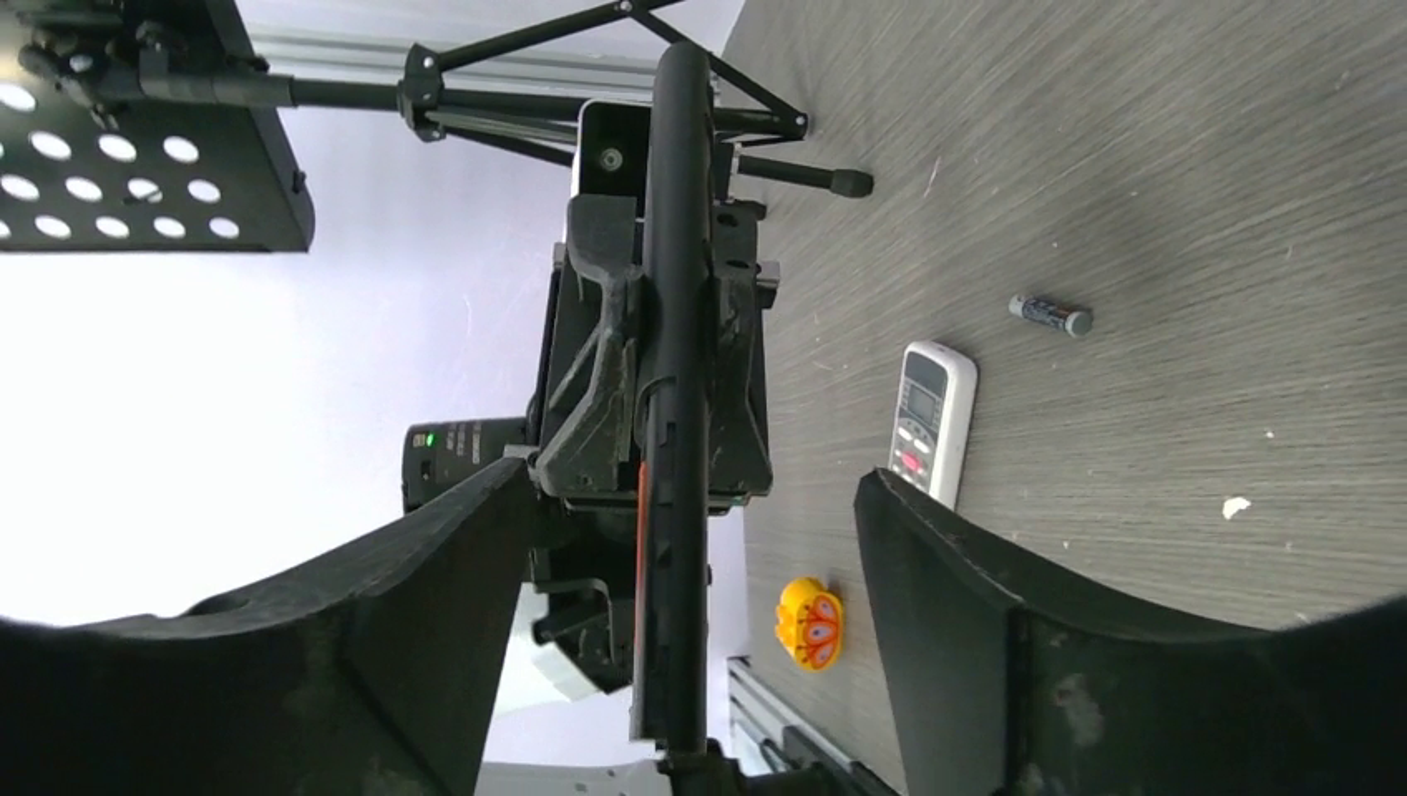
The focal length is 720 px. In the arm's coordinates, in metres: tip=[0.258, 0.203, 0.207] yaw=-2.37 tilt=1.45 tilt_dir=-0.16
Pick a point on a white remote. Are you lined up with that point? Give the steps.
White remote: pixel (933, 423)
Where the gripper would land, going straight down: (1405, 474)
Offset right in the picture ≈ -0.207 m
Offset up in the picture ≈ 0.016 m
Picture right, in the arm's axes = (cos(yaw), sin(yaw)) = (cos(-2.37), sin(-2.37)) = (-0.717, -0.697)
Picture up, in the arm's axes = (-sin(yaw), cos(yaw)) = (0.697, -0.717)
Move = offset right × picture right + offset up × picture up = -0.207 × (-0.717, -0.697) + 0.016 × (0.697, -0.717) = (0.160, 0.133) m
Goal = tip + move = (0.258, 0.203) + (0.160, 0.133) = (0.418, 0.336) m
Distance to move = √(0.160² + 0.133²) = 0.208 m
Lined up (within 0.02 m)? 0.208 ≥ 0.02, so no
